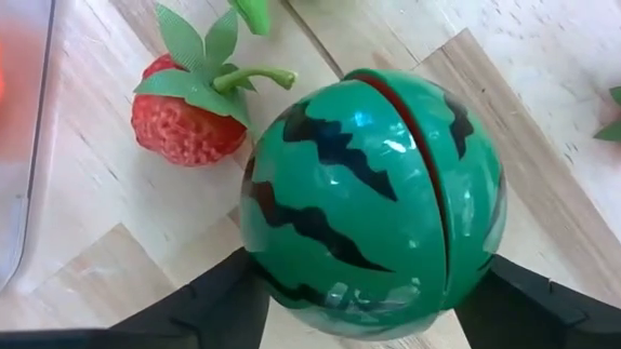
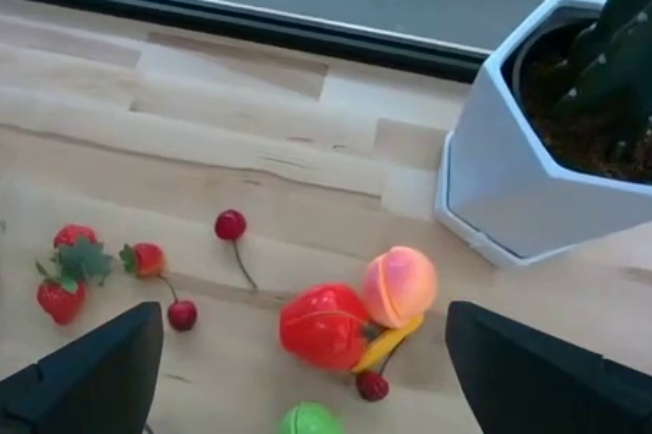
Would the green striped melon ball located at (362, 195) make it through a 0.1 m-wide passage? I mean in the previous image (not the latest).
yes
